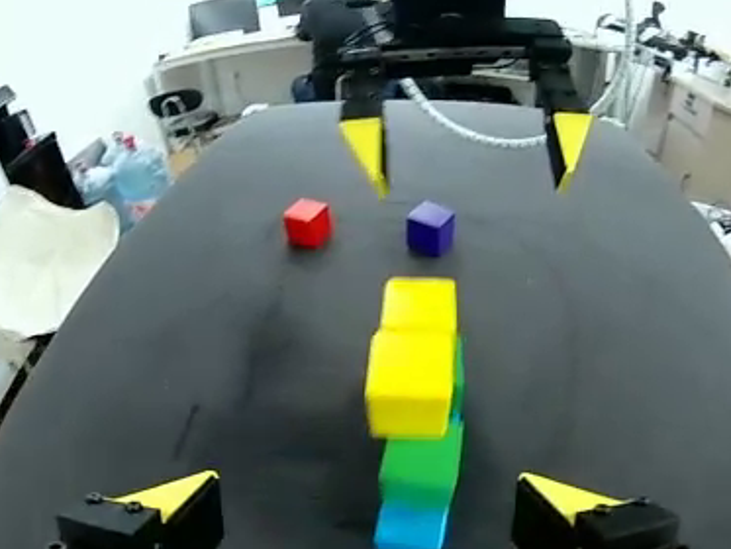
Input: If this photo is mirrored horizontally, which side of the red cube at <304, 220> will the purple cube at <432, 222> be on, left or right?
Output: left
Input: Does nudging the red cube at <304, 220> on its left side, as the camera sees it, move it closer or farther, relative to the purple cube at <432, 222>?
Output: closer
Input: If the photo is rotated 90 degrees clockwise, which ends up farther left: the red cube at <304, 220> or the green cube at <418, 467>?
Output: the green cube
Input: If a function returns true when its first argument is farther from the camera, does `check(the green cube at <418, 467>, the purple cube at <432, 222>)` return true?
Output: no
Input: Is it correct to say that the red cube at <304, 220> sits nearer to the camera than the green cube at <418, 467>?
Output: no
